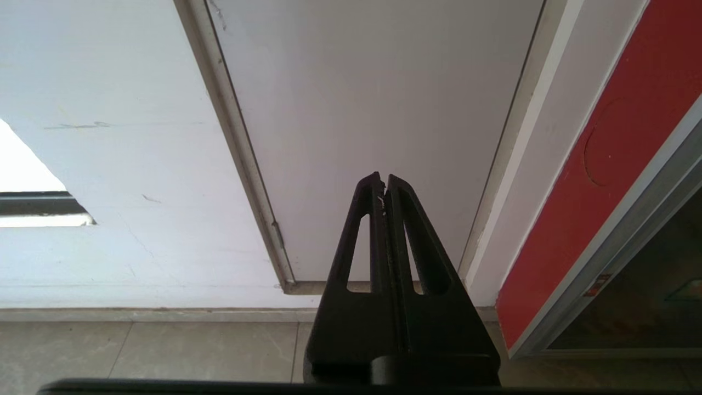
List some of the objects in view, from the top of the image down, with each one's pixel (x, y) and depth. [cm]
- white door: [330, 95], 63.5 cm
- window: [30, 195], 90.1 cm

